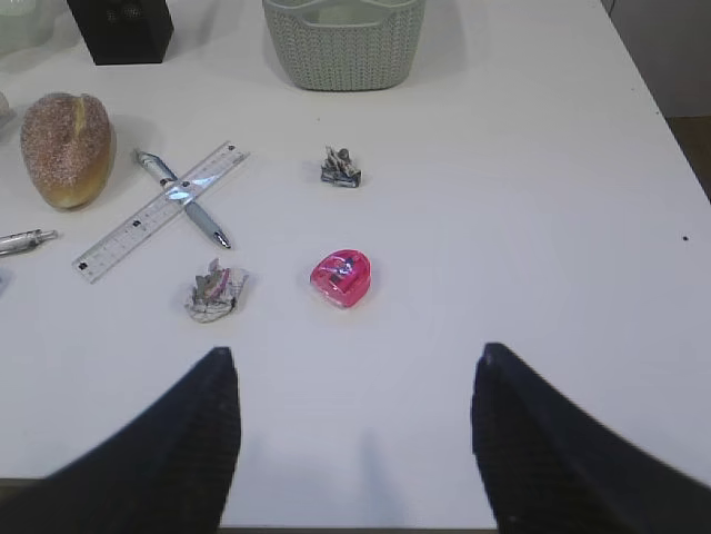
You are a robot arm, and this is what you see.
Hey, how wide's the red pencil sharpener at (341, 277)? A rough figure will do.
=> 4 cm
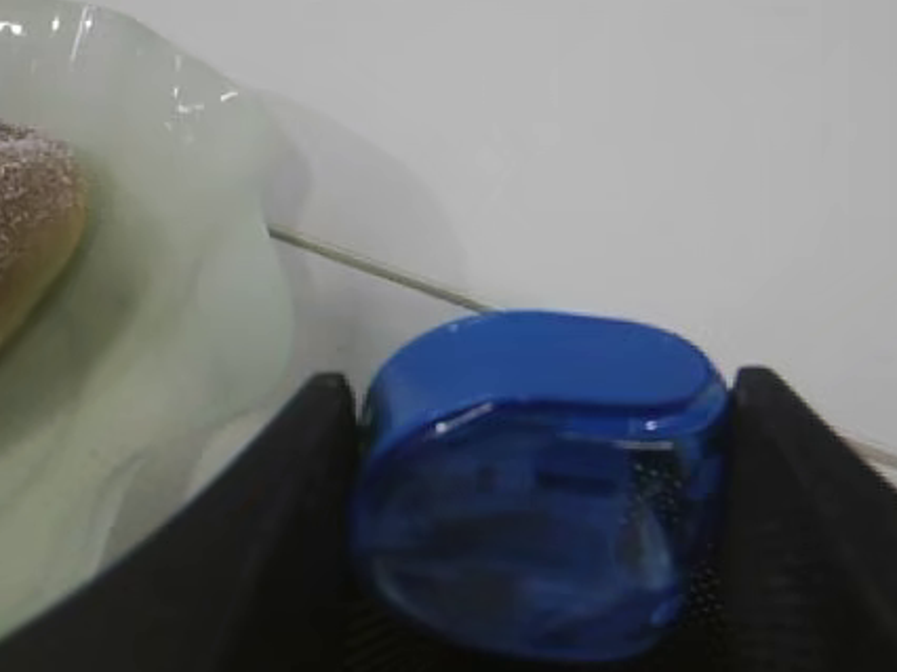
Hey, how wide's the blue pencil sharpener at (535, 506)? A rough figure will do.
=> 4 cm
